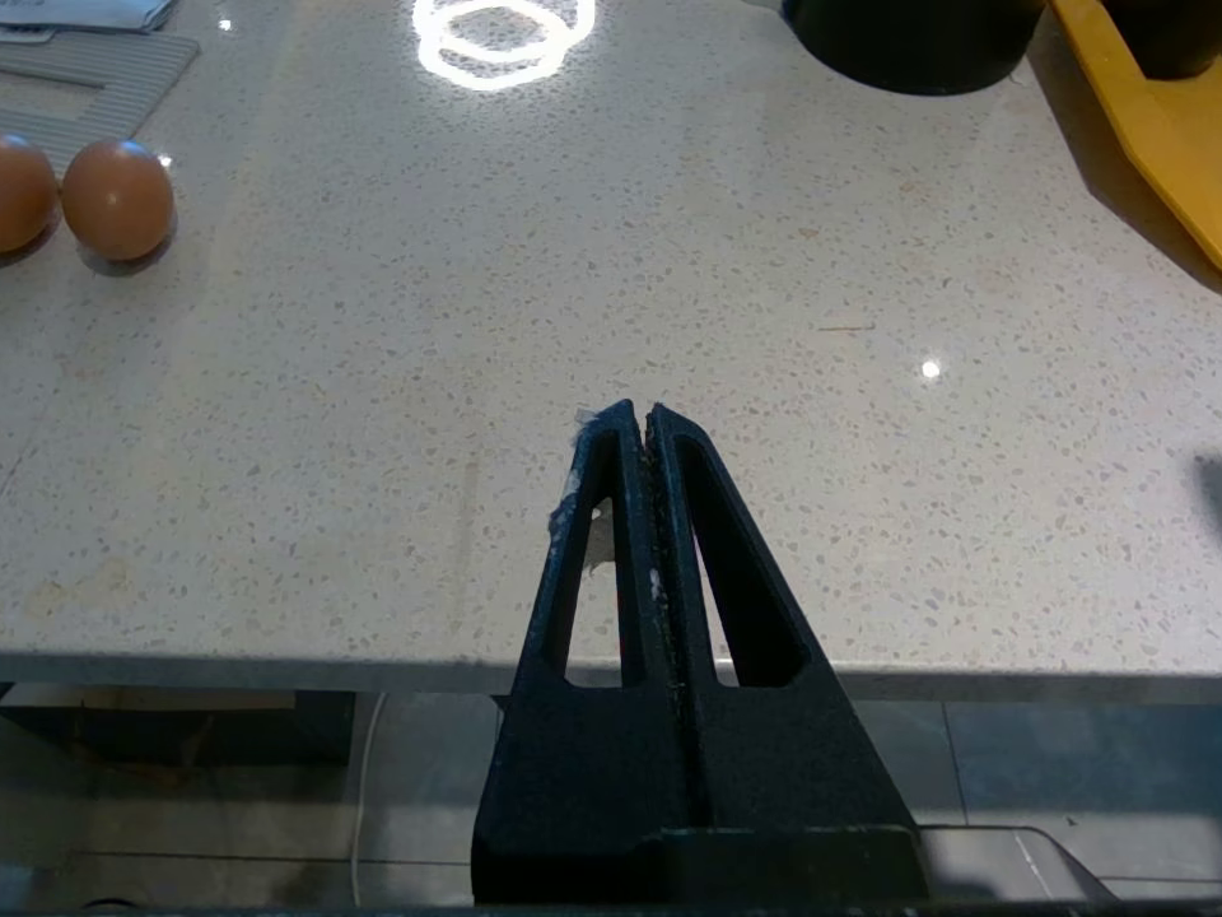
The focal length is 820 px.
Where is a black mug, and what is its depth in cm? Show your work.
Position in the image: (912, 46)
Edge pixels: (806, 47), (1025, 47)
Span in the image = 1025 − 806 = 219 px
Actual span ≈ 11.5 cm
Depth = focal length × actual span / span in the image = 820 × 11.5 / 219 = 43.1 cm
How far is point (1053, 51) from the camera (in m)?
0.473
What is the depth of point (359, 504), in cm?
31.4
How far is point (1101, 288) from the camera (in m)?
0.375
